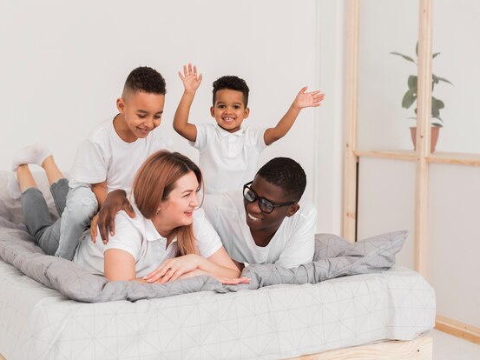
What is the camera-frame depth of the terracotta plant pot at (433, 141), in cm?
351.4
